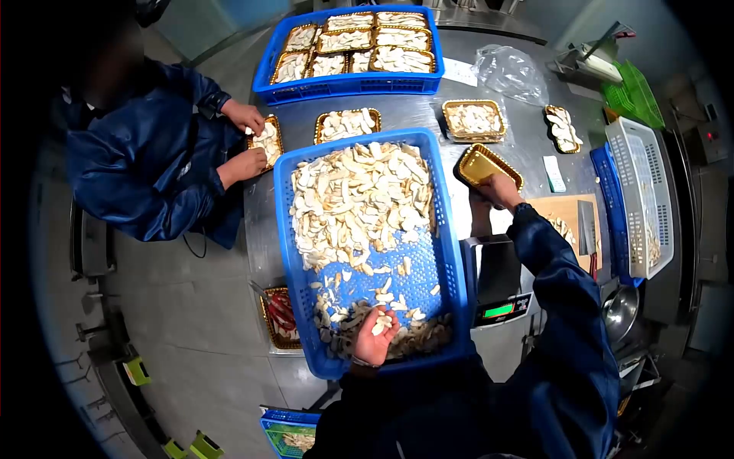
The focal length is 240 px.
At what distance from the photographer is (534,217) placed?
40.5 centimetres

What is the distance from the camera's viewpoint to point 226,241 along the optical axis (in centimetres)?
67.3

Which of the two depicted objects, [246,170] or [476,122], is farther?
[476,122]

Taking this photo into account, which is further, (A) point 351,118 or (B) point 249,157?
(A) point 351,118

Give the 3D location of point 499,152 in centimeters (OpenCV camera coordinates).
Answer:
(36.1, -24.1, 64.5)

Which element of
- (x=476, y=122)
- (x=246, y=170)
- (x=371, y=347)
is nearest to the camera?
(x=371, y=347)

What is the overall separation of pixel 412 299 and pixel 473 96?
2.211 ft

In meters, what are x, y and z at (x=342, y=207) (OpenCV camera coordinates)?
(-0.098, -0.052, 0.542)

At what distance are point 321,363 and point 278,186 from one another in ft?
1.533

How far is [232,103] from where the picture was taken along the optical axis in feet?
1.704

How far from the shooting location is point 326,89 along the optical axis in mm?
613

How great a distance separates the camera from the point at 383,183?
1.767 feet

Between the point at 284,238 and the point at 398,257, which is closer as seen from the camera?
the point at 284,238

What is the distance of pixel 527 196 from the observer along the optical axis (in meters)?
0.630

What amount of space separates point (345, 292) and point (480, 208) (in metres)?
0.435

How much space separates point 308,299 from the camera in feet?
1.863

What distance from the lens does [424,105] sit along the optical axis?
0.638 meters

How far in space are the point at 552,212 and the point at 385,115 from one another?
59.9cm

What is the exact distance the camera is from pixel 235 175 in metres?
0.489

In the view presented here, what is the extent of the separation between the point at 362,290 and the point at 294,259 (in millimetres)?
193

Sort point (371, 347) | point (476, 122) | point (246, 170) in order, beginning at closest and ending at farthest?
point (371, 347)
point (246, 170)
point (476, 122)

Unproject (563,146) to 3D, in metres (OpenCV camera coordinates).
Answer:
(0.614, -0.285, 0.595)

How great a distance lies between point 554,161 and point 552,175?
5.4cm
